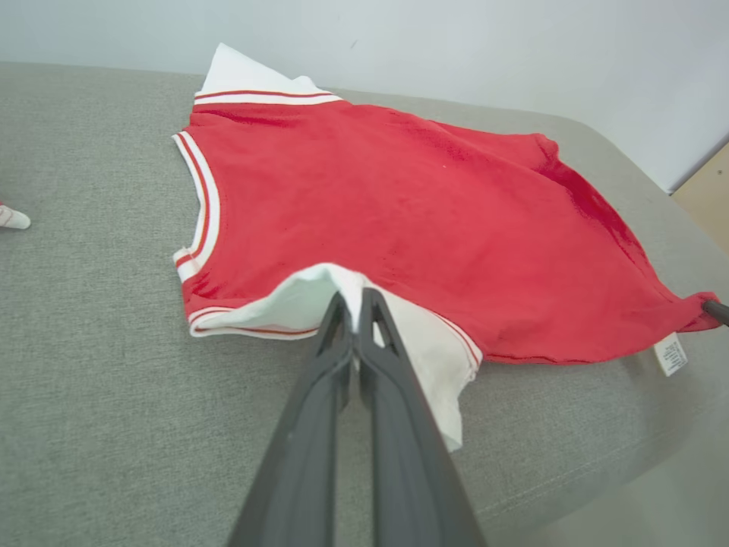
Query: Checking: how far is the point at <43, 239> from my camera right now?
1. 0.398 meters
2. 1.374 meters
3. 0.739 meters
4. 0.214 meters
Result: 4
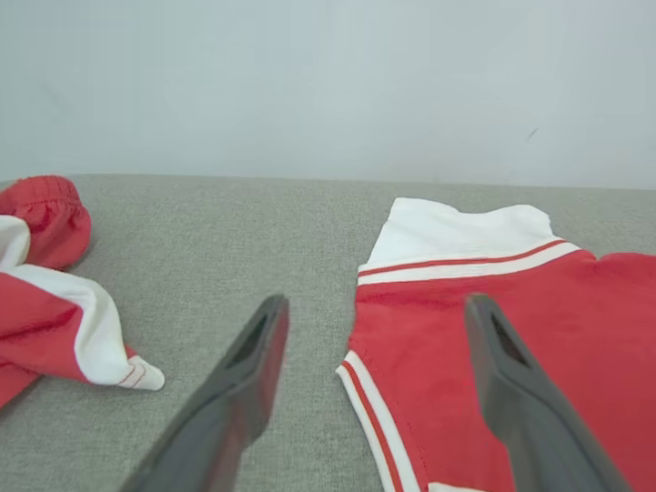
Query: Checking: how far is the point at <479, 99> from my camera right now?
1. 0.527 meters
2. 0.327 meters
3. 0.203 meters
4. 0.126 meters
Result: 1
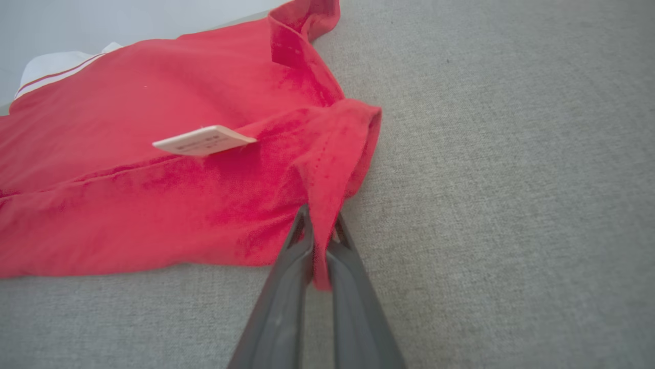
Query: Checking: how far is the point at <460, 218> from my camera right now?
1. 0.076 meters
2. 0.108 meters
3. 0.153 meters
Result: 2
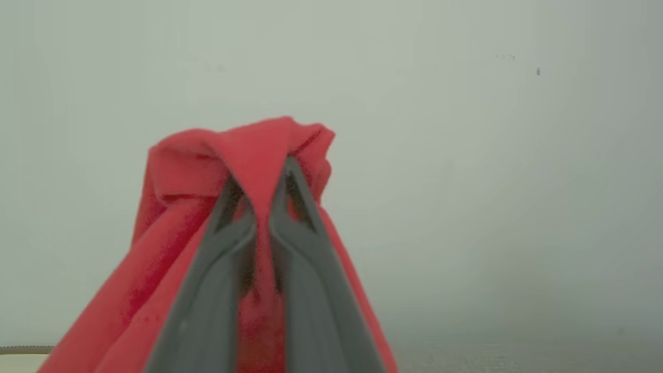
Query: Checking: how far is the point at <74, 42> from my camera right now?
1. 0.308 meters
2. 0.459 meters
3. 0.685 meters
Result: 2
